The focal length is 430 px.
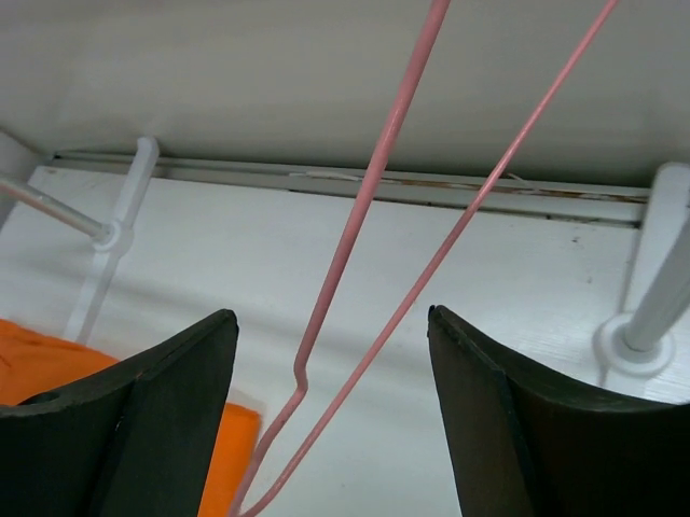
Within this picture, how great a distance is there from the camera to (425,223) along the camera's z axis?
51.0cm

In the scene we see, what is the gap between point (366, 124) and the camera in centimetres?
50.4

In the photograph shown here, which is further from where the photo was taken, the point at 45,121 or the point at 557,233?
the point at 45,121

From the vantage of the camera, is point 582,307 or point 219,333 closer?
point 219,333

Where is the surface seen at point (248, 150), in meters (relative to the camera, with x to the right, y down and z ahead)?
(-0.148, -0.167, 0.639)

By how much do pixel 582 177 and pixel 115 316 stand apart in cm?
64.9

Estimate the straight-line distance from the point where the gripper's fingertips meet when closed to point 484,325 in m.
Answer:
0.331

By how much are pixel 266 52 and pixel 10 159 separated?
0.718 metres

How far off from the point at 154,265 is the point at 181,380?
23.32 inches

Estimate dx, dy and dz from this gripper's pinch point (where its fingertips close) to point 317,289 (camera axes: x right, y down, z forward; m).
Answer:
(-0.031, 0.015, 0.377)

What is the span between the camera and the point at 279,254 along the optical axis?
0.565m

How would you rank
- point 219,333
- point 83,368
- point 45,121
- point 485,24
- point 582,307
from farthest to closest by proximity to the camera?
point 45,121, point 83,368, point 582,307, point 485,24, point 219,333

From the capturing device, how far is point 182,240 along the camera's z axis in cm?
63.5

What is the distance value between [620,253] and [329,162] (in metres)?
0.375

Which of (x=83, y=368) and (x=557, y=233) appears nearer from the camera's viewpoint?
(x=557, y=233)

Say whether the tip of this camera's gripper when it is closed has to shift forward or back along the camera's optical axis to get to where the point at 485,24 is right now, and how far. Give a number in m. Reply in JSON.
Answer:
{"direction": "forward", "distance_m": 0.190}

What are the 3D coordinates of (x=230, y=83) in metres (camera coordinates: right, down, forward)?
(-0.139, -0.212, 0.503)

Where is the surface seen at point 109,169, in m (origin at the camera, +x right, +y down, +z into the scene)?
(-0.432, -0.168, 0.769)

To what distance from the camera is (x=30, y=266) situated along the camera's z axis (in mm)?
739

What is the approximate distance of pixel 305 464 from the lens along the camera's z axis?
45.0 centimetres

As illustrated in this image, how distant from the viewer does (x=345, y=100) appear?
0.476 m

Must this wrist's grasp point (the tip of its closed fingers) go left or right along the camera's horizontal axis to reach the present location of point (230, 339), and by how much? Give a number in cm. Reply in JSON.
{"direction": "left", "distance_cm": 3.3}

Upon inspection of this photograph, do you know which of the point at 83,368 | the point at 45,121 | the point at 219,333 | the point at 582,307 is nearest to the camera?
the point at 219,333

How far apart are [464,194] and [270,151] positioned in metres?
0.289

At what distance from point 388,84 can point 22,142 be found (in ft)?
2.697

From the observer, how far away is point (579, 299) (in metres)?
0.419

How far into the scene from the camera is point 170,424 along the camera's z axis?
9.3 cm
